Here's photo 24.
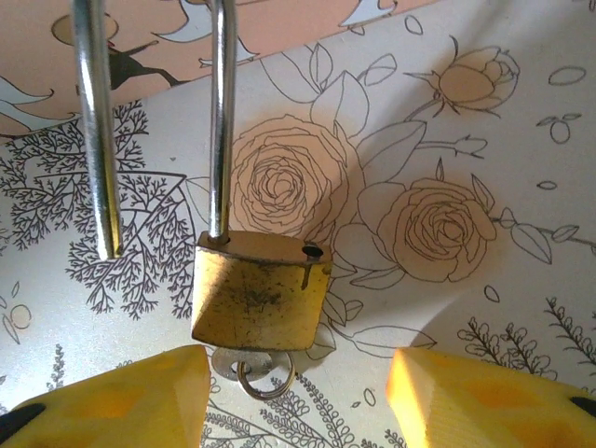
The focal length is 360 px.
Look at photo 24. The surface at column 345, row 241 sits 96 mm from the camera.
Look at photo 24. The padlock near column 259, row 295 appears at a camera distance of 79 mm.
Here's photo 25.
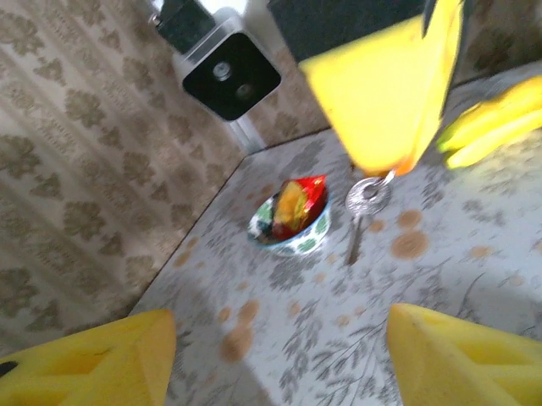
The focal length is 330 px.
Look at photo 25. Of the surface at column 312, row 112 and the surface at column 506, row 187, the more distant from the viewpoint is the surface at column 312, row 112.
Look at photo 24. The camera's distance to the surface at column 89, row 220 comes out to 108 mm.
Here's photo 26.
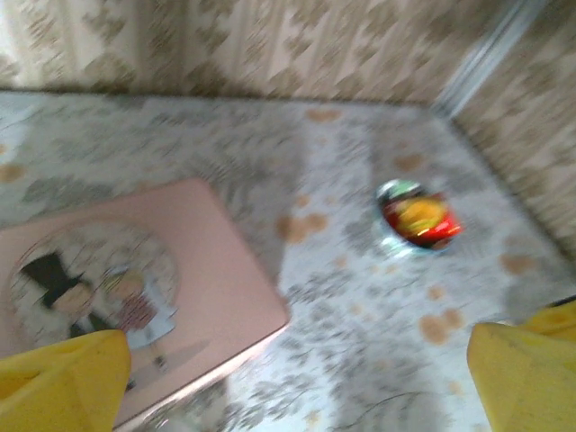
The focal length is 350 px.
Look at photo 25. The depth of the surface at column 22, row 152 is 489 mm.
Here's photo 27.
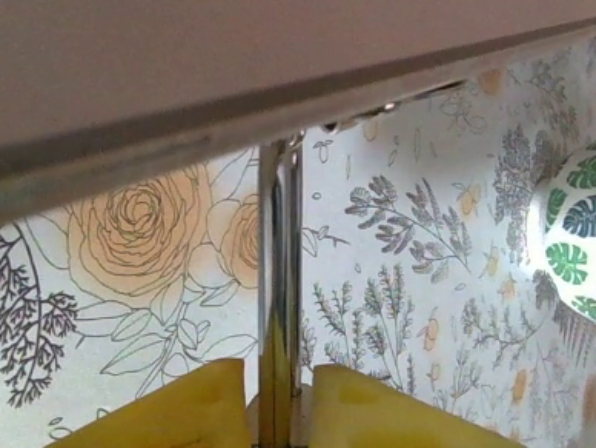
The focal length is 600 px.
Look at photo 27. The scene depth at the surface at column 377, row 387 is 84 mm.
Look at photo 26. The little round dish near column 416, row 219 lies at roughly 476 mm from the camera.
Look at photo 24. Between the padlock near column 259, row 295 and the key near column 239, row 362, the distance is 28 mm.
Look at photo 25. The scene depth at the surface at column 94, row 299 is 532 mm.
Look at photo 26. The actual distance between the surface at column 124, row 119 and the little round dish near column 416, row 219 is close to 430 mm.
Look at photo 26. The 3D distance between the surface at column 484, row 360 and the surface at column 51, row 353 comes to 103 mm.
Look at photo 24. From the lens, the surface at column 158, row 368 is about 77 mm away.
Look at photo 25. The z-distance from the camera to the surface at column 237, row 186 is 727 mm.
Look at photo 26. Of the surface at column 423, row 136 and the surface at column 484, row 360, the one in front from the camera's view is the surface at column 484, row 360.
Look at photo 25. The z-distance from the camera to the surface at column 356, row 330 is 305 mm.
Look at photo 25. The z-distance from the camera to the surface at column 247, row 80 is 169 mm.
